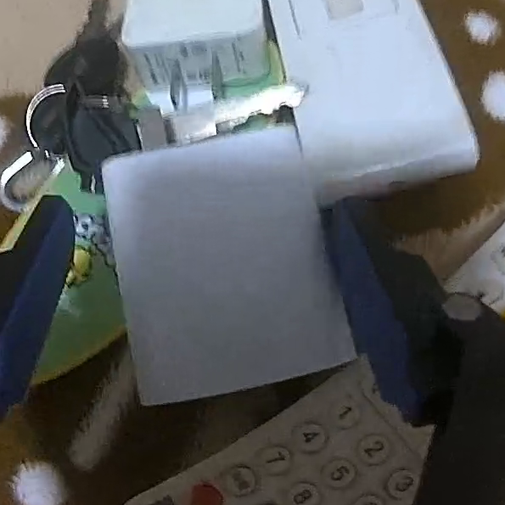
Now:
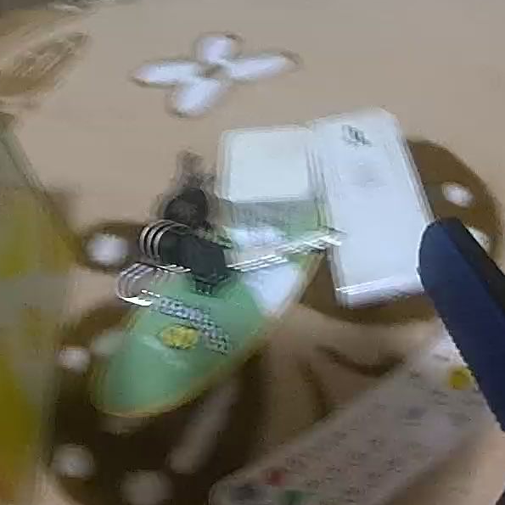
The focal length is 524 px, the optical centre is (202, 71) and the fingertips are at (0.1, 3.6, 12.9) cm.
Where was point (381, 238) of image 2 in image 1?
[371, 91]
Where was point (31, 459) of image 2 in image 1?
out of view
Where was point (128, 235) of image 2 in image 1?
[12, 113]
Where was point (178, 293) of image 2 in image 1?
[69, 194]
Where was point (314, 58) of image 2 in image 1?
out of view
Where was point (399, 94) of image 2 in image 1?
out of view
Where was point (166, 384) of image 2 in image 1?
[50, 338]
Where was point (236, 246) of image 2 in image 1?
[151, 118]
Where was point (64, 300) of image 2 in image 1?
out of view
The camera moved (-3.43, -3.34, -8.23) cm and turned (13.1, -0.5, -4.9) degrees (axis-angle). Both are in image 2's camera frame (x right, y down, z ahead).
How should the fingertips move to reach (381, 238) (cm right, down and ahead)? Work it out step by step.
Match in image 1: (371, 91)
Lens distortion: too large to triangulate
Estimated depth ≈ 22.3 cm
Right of the camera ≈ 8.2 cm
Down from the camera ≈ 7.7 cm
From the fingertips = (right, down, depth) - fingertips = (8.2, 7.7, 22.3) - (0.1, 3.6, 12.9) = (8.1, 4.1, 9.4) cm
If I closed now, would that point be between the fingertips? no
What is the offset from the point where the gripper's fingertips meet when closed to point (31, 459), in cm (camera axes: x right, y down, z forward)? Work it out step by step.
Match in image 1: out of view, so can't triangulate
Estimated depth ≈ 16.2 cm
Right of the camera ≈ -7.0 cm
Down from the camera ≈ 15.9 cm
From the fingertips = (right, down, depth) - fingertips = (-7.0, 15.9, 16.2) - (0.1, 3.6, 12.9) = (-7.1, 12.3, 3.3) cm
If I closed now, would that point be between the fingertips? no
